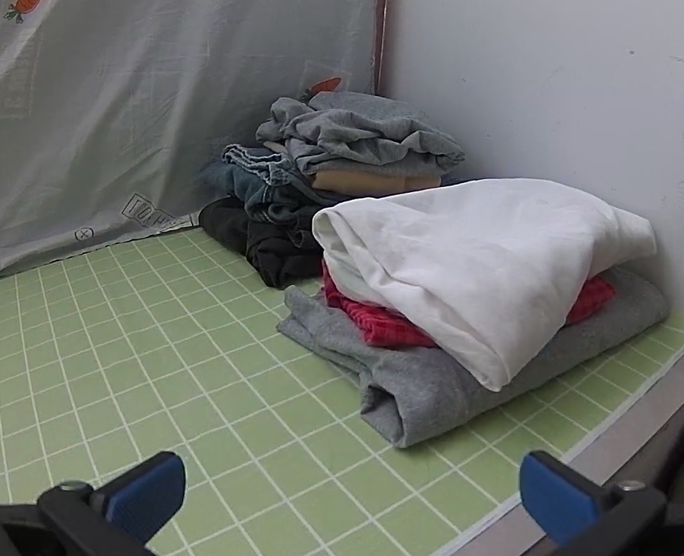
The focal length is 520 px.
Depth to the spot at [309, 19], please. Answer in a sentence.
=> The spot at [309, 19] sits 74 centimetres from the camera.
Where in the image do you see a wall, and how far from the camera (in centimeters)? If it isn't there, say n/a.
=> [592, 13], 51 centimetres
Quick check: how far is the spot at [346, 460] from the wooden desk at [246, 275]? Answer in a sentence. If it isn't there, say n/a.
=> n/a
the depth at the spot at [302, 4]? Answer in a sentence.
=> Along the camera's viewing axis, the spot at [302, 4] is 73 centimetres out.
